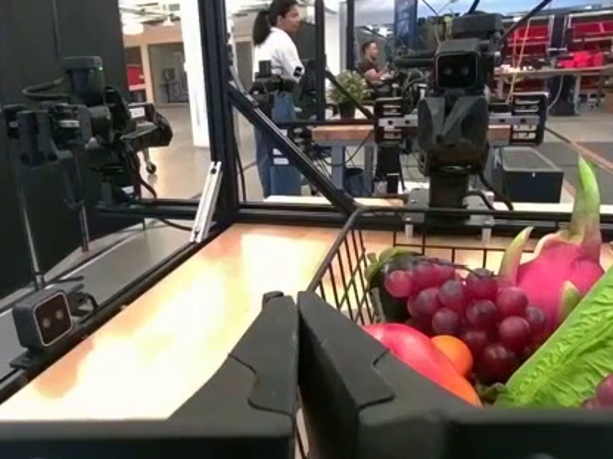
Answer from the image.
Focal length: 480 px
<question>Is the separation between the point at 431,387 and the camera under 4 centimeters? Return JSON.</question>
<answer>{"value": false}</answer>
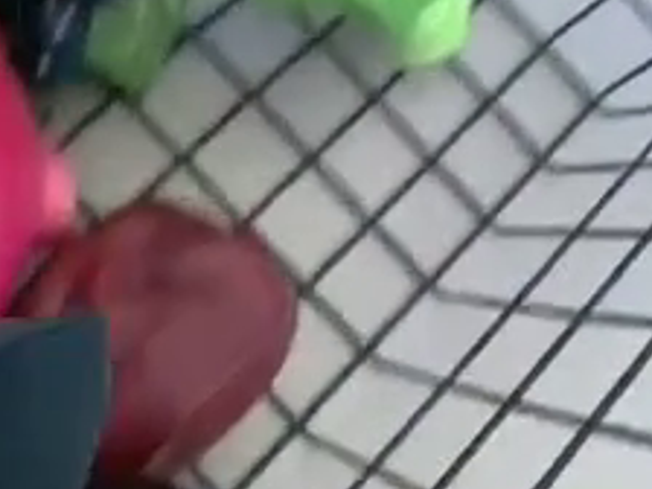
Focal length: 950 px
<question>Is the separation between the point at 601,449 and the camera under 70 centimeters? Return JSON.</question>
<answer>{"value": true}</answer>
